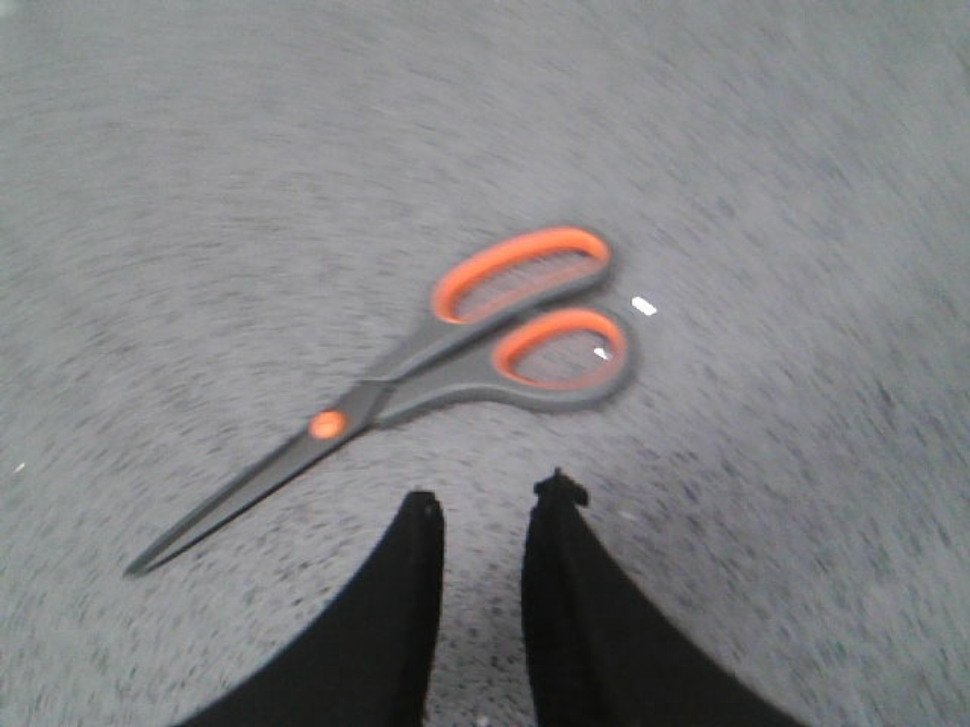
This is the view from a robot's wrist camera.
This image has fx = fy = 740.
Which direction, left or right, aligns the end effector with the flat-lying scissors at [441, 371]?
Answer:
left
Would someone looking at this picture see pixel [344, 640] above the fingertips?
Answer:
no
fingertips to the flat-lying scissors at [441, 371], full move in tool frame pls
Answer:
left 1.3 centimetres, then down 3.4 centimetres, then forward 14.6 centimetres
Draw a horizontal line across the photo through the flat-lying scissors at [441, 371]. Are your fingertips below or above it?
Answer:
below
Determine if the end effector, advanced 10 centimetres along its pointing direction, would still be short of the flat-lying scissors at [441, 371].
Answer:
yes
